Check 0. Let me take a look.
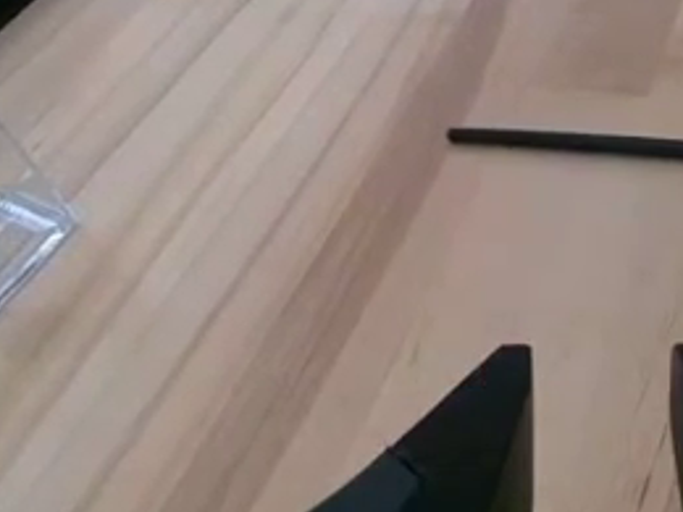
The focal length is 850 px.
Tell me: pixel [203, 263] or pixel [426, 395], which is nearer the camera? Pixel [426, 395].
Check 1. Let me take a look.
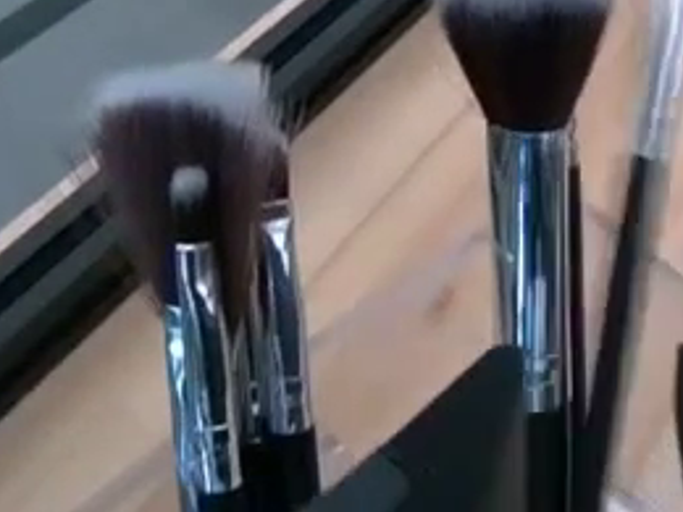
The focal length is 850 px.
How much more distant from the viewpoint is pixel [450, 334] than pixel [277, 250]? 9.8 cm.
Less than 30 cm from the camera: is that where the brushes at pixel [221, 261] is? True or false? True.
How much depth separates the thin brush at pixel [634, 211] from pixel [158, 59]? 128.5 cm.
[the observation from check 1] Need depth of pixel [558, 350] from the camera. 13.1 cm.
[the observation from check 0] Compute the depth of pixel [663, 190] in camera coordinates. 27.1 cm.
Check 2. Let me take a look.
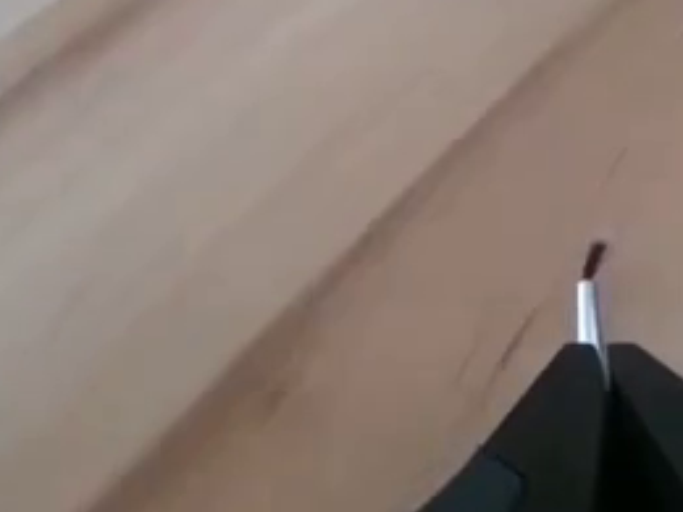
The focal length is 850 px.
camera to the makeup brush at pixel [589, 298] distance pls 12.3 cm.
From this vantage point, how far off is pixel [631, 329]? 12.0 cm.
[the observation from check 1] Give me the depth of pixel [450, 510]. 6.5 cm.
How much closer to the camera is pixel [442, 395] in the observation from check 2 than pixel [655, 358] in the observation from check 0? 10.9 cm.
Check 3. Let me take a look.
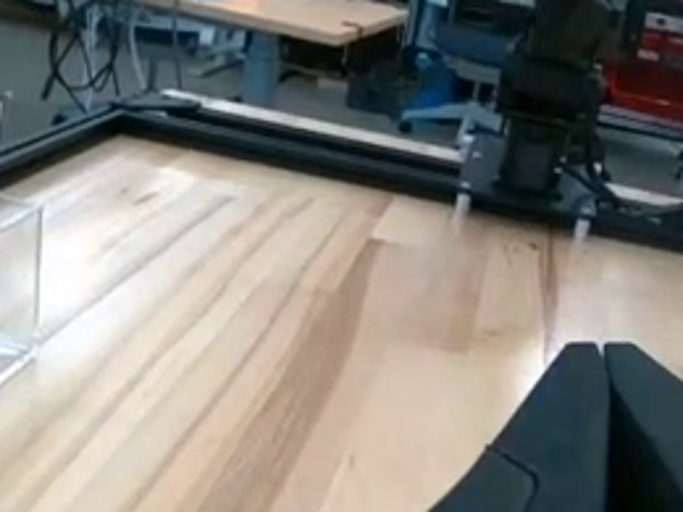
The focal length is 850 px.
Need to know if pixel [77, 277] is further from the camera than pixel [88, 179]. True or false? False.
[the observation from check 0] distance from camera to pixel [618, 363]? 23.6 cm.
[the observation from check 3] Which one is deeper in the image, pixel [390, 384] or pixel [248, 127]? Pixel [248, 127].
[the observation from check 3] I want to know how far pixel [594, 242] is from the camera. 71.8 cm.
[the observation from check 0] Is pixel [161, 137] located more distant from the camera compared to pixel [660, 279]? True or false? True.
